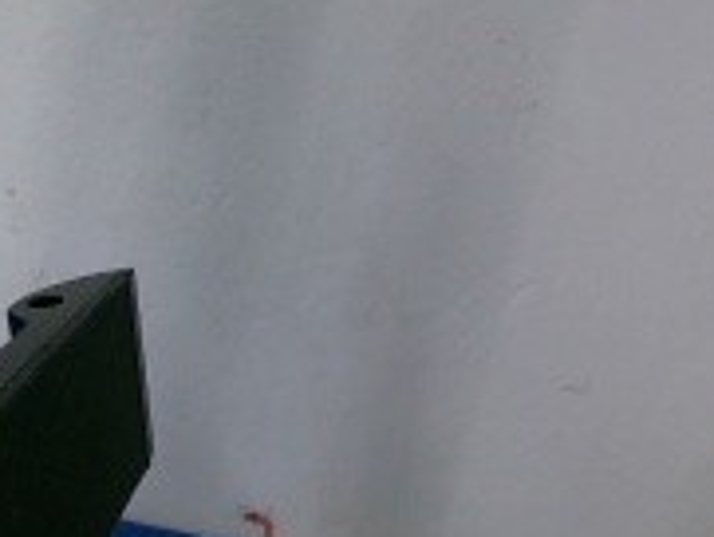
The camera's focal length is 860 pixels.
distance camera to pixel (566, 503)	9.8 inches
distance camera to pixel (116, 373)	3.9 inches
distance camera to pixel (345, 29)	9.7 inches
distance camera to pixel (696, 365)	9.6 inches
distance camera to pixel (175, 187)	10.0 inches
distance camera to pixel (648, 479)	9.7 inches
